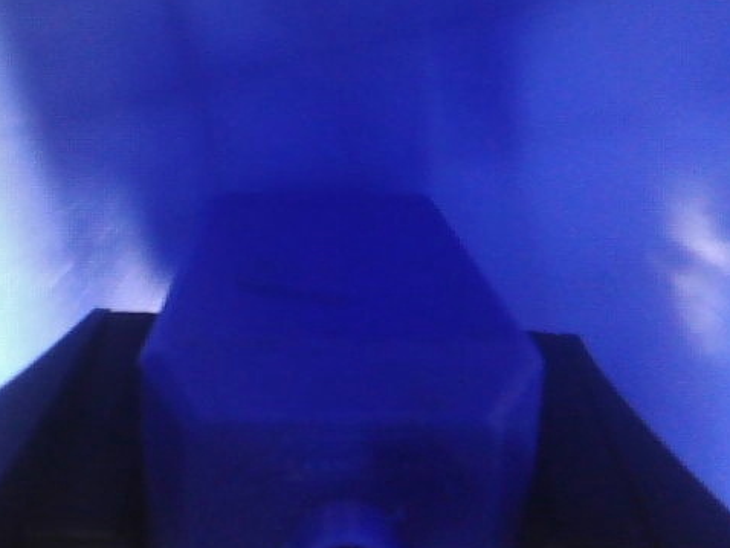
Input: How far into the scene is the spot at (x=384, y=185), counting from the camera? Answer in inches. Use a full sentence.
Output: Seen from the camera, the spot at (x=384, y=185) lies at a depth of 5.5 in.
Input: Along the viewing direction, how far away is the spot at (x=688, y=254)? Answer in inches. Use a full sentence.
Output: The picture puts the spot at (x=688, y=254) at a depth of 5.8 in.
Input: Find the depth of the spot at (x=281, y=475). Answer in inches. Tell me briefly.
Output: The depth of the spot at (x=281, y=475) is 3.0 in.
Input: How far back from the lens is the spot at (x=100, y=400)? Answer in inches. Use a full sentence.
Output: Relative to the camera, the spot at (x=100, y=400) sits at a depth of 3.4 in.
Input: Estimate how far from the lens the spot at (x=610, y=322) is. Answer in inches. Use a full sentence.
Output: Along the camera's viewing axis, the spot at (x=610, y=322) is 5.9 in out.
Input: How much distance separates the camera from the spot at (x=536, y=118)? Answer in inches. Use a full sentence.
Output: The z-distance from the camera to the spot at (x=536, y=118) is 5.4 in.
